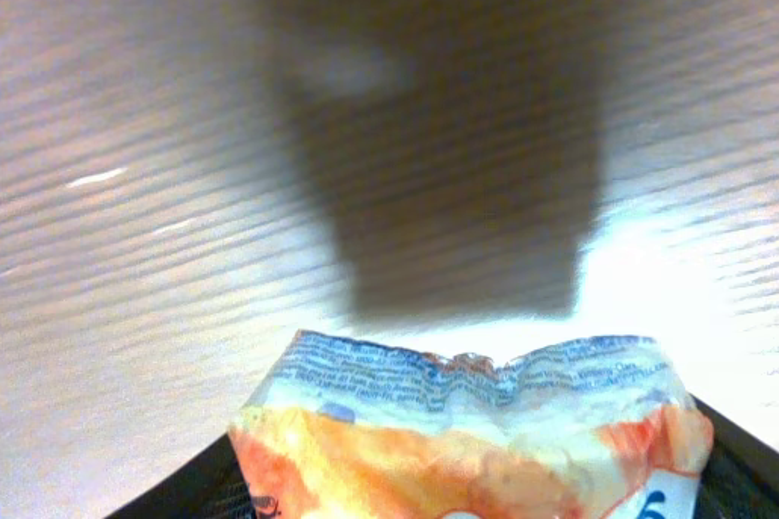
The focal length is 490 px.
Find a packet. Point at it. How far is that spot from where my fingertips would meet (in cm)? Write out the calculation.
Where the fingertips would meet: pixel (462, 425), depth ≈ 9.5 cm
Packet: pixel (468, 419), depth ≈ 7.3 cm
Forward = object depth − fingertip depth = 7.3 − 9.5 = -2.2 cm
Right of the fingertips ≈ 0.1 cm
Down from the fingertips ≈ -0.9 cm
Distance = √(forward² + right² + down²) = √((-2.2)² + 0.1² + (-0.9)²) = 2.4 cm
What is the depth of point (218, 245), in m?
0.121
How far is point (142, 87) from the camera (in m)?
0.101
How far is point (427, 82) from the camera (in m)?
0.098
